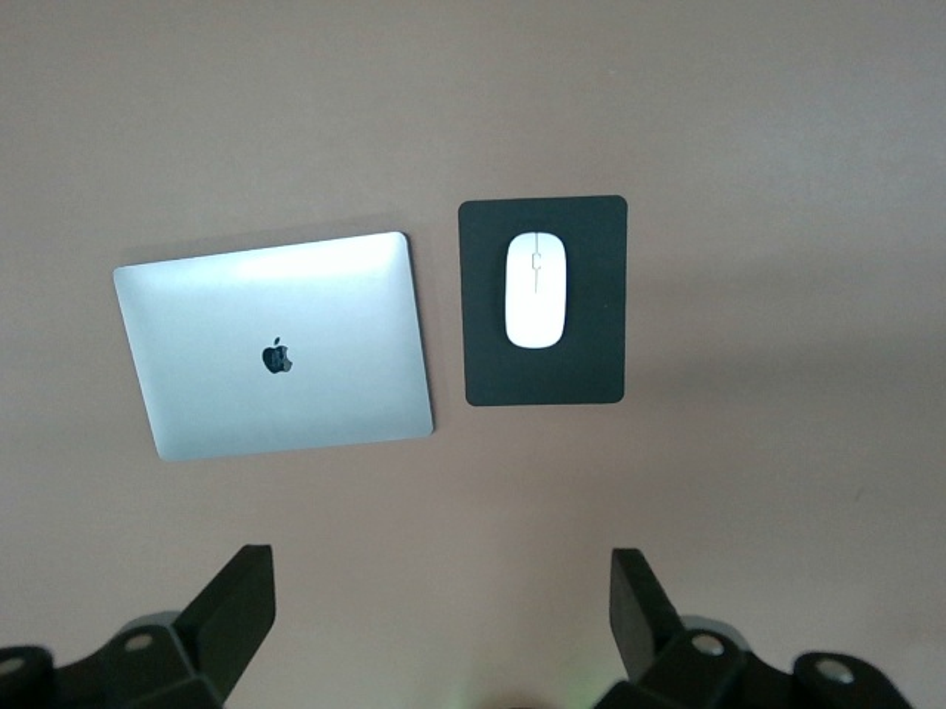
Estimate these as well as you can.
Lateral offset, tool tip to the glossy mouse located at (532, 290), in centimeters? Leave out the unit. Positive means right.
+6.2
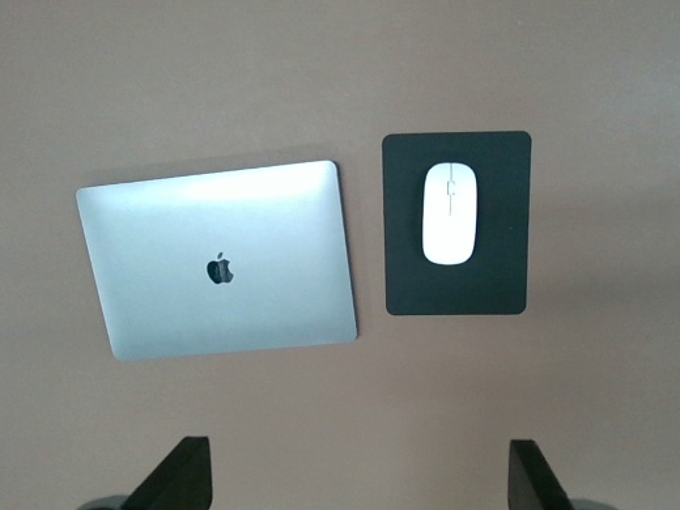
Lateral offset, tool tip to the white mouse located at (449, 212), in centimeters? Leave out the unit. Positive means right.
+7.2
